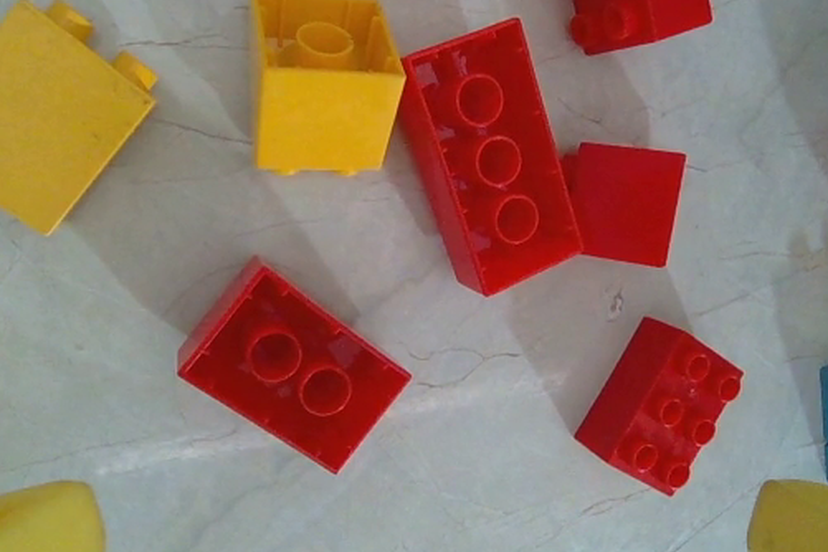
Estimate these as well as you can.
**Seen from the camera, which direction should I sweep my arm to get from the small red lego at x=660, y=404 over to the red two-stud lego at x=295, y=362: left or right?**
Left

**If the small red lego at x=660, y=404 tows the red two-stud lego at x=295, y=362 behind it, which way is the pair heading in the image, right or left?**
Right

